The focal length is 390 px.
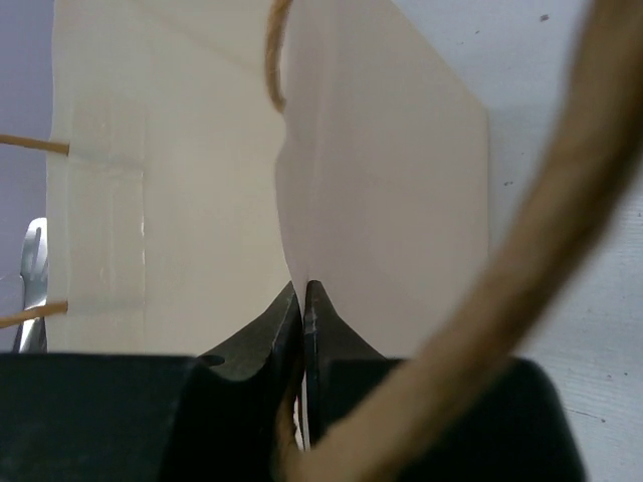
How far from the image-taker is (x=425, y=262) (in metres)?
0.18

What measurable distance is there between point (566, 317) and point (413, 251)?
22.0 centimetres

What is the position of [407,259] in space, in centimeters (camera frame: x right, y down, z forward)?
(3.7, 0.5, 16.9)

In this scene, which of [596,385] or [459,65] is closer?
[596,385]

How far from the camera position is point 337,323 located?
101 millimetres

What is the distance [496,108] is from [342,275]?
29.8 centimetres

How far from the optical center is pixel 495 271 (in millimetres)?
228

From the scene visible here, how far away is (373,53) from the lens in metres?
0.16

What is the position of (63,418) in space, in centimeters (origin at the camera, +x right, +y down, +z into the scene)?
(-2.0, 1.4, 3.1)

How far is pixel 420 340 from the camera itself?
17.6cm

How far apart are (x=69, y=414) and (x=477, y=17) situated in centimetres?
43.7

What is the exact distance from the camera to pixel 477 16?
1.195 feet

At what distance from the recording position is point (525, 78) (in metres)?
0.34

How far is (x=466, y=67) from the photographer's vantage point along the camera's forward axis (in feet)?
1.22

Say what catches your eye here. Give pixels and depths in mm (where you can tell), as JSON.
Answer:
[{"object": "cord handle", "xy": [549, 242]}, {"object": "paper wall", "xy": [386, 191], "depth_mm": 158}]

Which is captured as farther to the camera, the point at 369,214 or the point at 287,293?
the point at 369,214

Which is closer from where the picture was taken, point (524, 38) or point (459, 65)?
point (524, 38)

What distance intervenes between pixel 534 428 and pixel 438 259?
0.17 m
